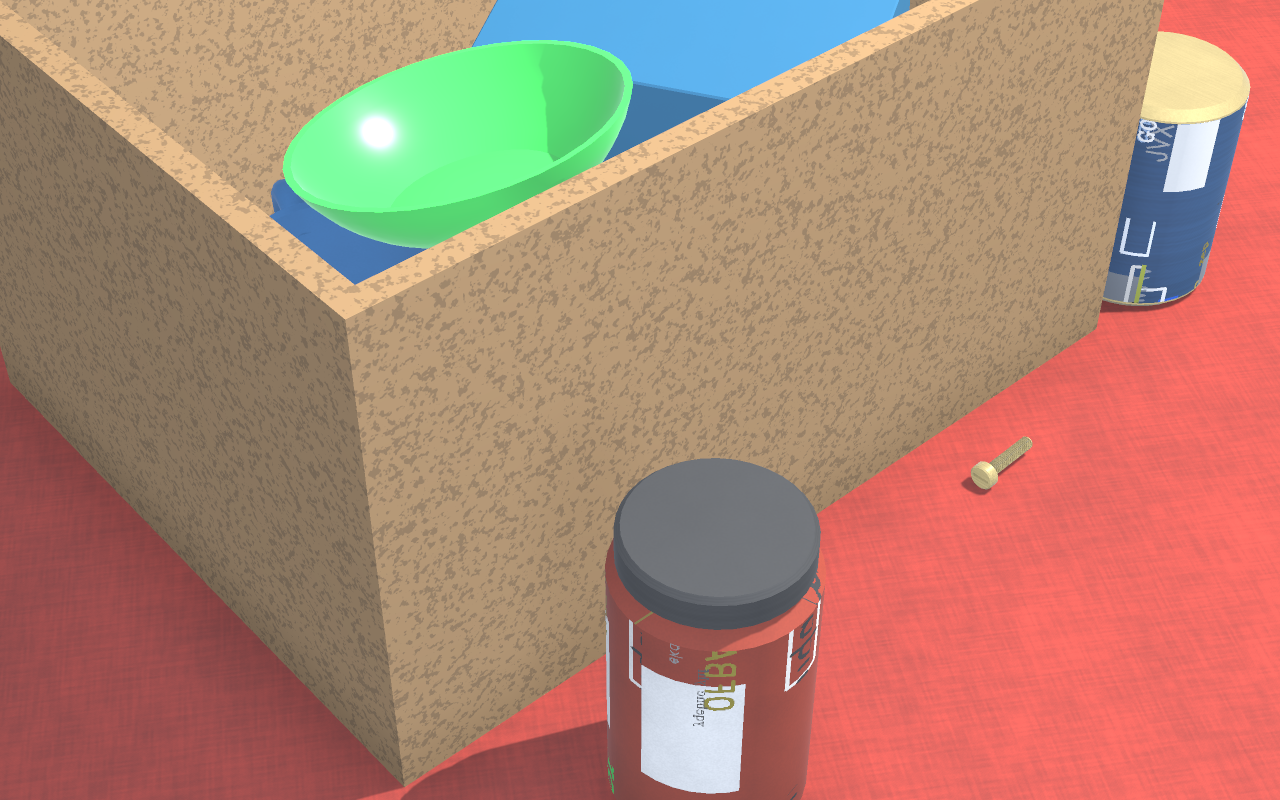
The bolt seen at (991, 470) appears at a camera distance of 32 inches.
Between the jar seen at (712, 634) and the bowl seen at (459, 138), the more distant from the lens is the bowl.
From the bowl seen at (459, 138) to the jar seen at (712, 634) it is 10 inches.
As for the spot at (511, 448) and the spot at (583, 26), the farther away is the spot at (583, 26).
The z-distance from the camera to the spot at (292, 175) is 27 inches.
From the bolt seen at (991, 470) to the spot at (292, 175) it is 13 inches.
